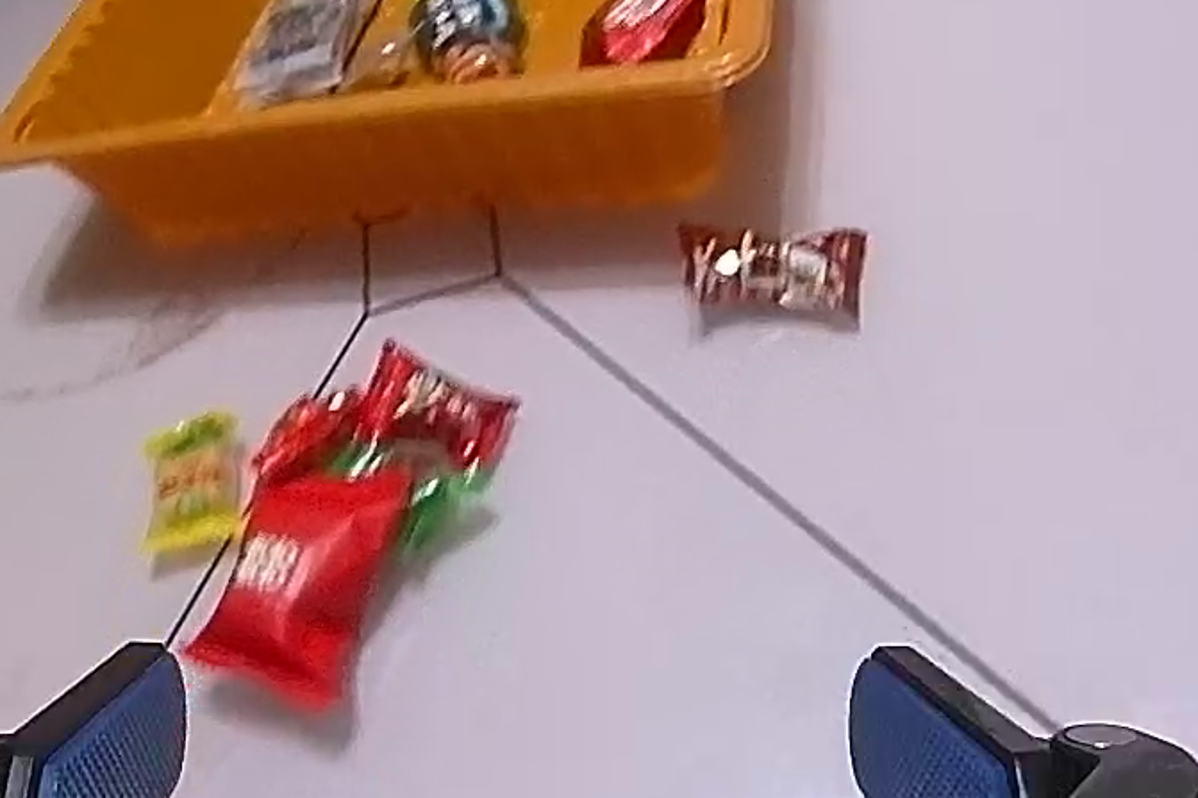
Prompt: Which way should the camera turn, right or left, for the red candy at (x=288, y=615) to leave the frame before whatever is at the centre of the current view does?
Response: right

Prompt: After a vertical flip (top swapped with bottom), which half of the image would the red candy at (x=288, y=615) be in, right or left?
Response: left

